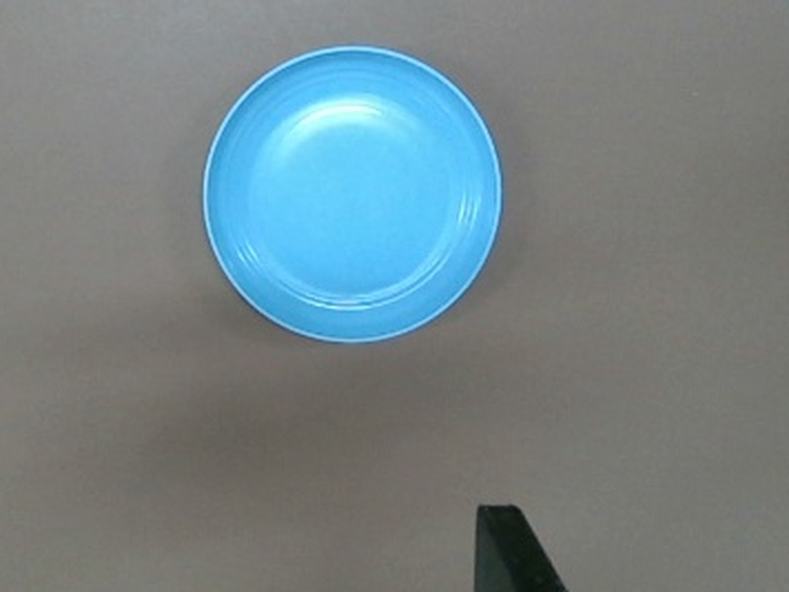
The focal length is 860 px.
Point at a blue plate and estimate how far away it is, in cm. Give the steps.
Pixel: (353, 194)
Edge pixels: (247, 300), (458, 88)
Apparent span = sqrt((458 - 247)**2 + (300 - 88)**2) = 299 px
Real span ~ 19.8 cm
Distance = focal length * real span / apparent span = 860 * 19.8 / 299 = 56.9 cm
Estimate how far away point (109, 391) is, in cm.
60.8
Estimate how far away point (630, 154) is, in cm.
59.0
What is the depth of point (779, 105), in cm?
58.6
